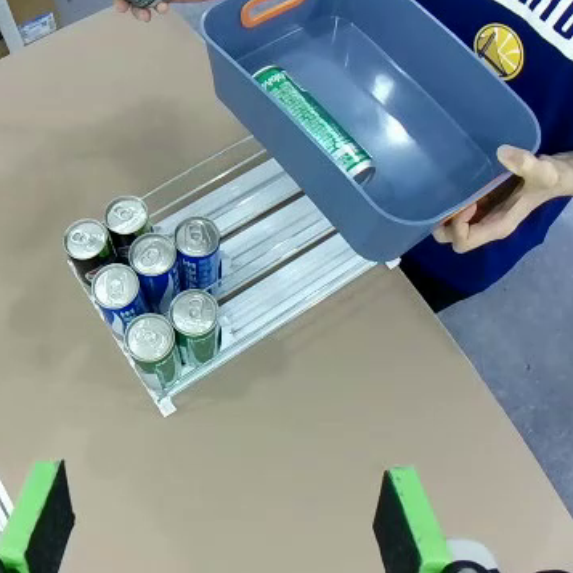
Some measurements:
(1) Suppose the blue can seen at (199, 239) gets bumped rightward in the photo. Does that move it toward the centre?
Solution: yes
(2) Sharing only one half of the picture, left or right, which half would mostly show the blue can seen at (199, 239)?
Solution: left
